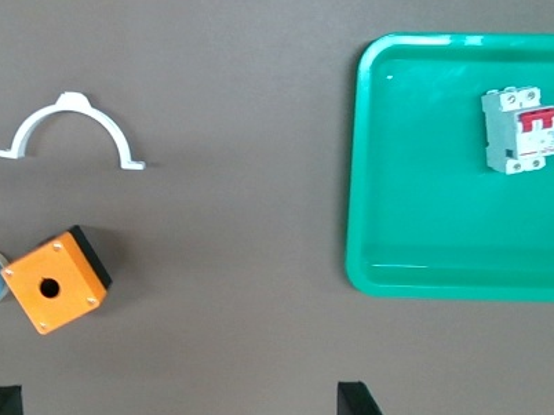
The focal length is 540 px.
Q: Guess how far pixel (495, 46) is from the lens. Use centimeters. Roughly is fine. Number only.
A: 52
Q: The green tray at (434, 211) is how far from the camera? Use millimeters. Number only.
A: 582
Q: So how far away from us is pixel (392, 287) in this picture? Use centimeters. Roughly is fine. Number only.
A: 57
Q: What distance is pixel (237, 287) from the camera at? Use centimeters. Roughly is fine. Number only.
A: 59
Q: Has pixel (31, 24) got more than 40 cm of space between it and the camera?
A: Yes
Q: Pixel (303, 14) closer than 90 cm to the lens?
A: Yes
